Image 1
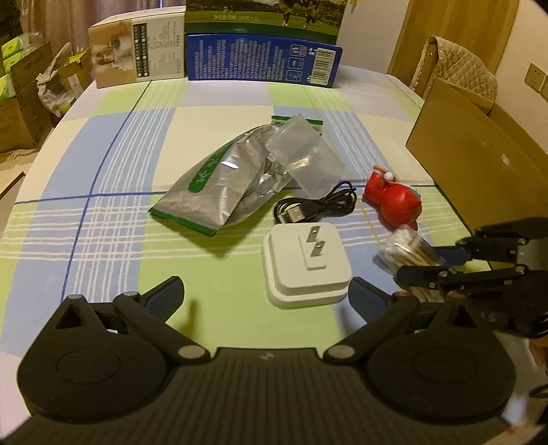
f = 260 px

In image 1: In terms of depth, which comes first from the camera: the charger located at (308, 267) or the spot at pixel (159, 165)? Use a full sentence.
Between the charger located at (308, 267) and the spot at pixel (159, 165), the one that comes first in depth is the charger located at (308, 267).
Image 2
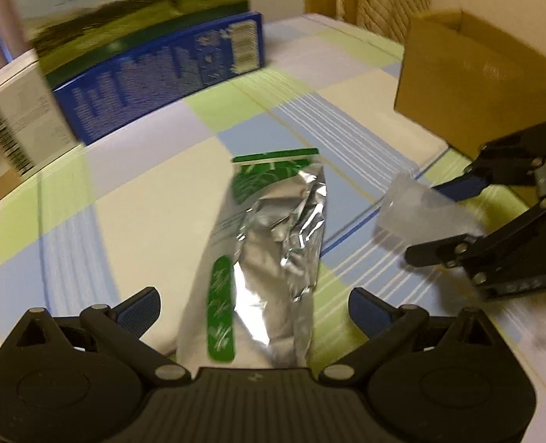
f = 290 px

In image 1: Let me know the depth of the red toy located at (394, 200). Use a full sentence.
The camera is separated from the red toy located at (394, 200) by 8.8 inches.
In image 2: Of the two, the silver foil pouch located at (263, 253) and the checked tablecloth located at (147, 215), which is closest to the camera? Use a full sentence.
The nearer to the camera, of the silver foil pouch located at (263, 253) and the checked tablecloth located at (147, 215), is the silver foil pouch.
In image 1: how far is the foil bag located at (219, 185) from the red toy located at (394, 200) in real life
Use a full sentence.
The segment joining the red toy located at (394, 200) and the foil bag located at (219, 185) has a length of 6.3 inches.
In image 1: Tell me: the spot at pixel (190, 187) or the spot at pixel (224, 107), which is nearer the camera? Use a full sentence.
The nearer to the camera, of the spot at pixel (190, 187) and the spot at pixel (224, 107), is the spot at pixel (190, 187).
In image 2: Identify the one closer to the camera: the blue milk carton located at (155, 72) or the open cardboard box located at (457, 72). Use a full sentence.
Of the blue milk carton located at (155, 72) and the open cardboard box located at (457, 72), nearest the camera position is the open cardboard box.
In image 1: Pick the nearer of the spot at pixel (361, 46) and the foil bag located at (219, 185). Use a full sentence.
The nearer to the camera, of the spot at pixel (361, 46) and the foil bag located at (219, 185), is the foil bag located at (219, 185).
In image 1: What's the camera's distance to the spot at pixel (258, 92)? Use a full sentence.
From the look of it, the spot at pixel (258, 92) is 15.4 inches from the camera.
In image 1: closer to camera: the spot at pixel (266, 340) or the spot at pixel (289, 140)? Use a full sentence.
Of the two, the spot at pixel (266, 340) and the spot at pixel (289, 140), the one nearest the camera is the spot at pixel (266, 340).
